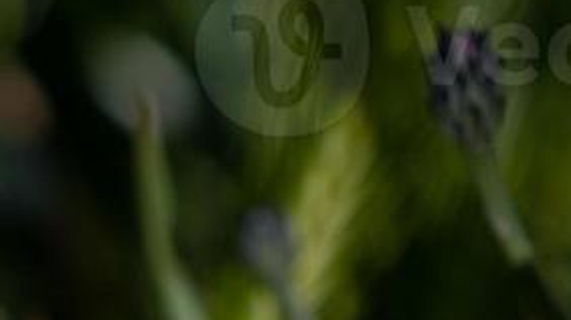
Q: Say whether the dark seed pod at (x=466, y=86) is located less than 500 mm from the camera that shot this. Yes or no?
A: Yes.
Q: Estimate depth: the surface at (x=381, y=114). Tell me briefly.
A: 321 mm or so.
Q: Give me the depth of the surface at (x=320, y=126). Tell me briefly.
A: Maybe 318 mm.
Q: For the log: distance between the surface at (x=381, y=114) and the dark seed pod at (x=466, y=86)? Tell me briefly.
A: It's about 64 mm.
